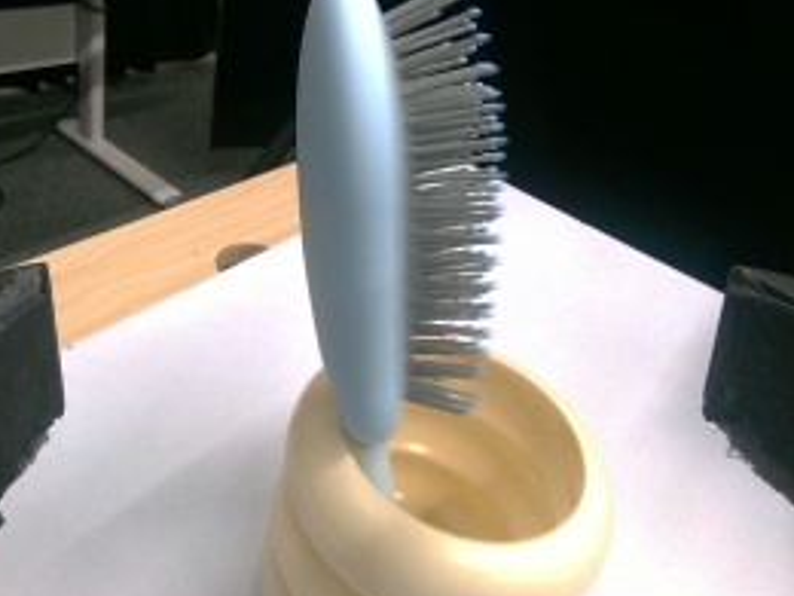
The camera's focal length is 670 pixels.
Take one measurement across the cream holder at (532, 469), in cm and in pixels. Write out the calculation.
True size ≈ 9.9 cm
Edges: (279, 484), (606, 484)
Apparent size = 606 - 279 = 327 px
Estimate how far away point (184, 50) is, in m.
2.33
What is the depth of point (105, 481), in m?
0.28
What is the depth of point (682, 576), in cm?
29.5
